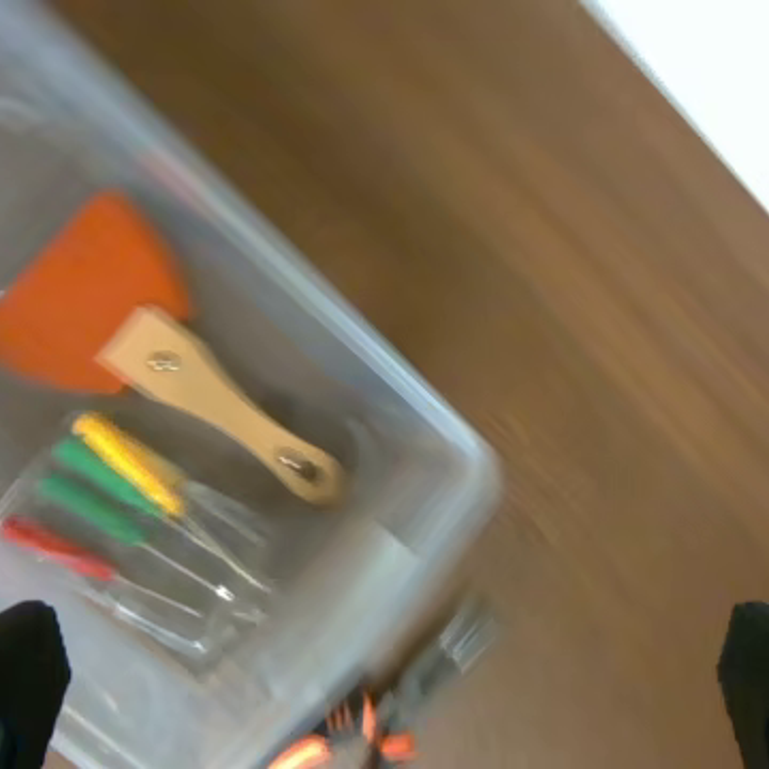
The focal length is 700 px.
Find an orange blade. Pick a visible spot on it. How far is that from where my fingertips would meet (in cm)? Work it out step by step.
Where the fingertips would meet: at (385, 636), depth: about 9.5 cm
Orange blade: at (101, 274), depth: about 34.1 cm
Ahead = object depth - fingertip depth = 34.1 - 9.5 = 24.6 cm
Right of the fingertips: about -14.1 cm
Down from the fingertips: about -8.8 cm
Straight-line distance = sqrt(ahead^2 + right^2 + down^2) = sqrt(24.6^2 + (-14.1)^2 + (-8.8)^2) = 29.7 cm
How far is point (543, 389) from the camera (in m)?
0.394
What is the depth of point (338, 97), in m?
0.380
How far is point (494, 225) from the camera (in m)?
0.394
